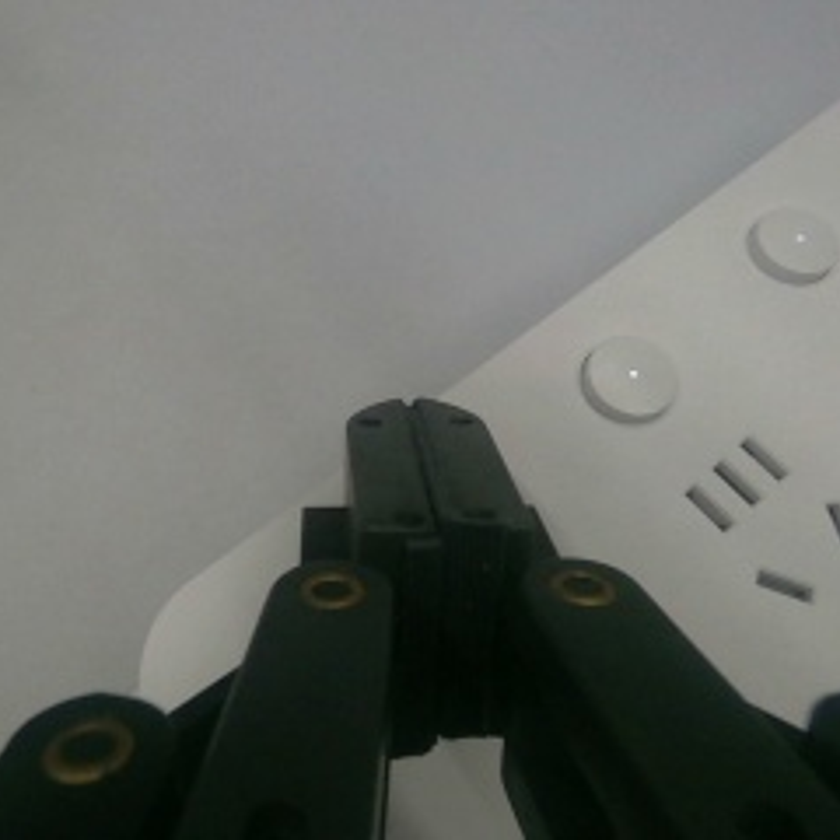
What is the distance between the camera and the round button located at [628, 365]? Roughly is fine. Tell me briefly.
Close to 12 cm.

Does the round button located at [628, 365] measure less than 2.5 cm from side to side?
Yes

